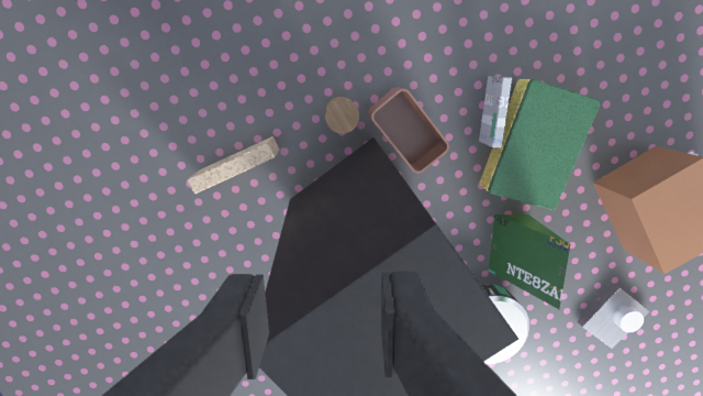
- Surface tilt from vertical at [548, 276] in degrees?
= 24
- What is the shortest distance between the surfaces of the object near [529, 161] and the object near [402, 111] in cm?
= 5.4
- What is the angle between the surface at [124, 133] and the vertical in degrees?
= 90
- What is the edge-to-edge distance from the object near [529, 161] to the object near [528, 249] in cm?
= 1.6
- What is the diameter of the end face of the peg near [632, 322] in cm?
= 2.6
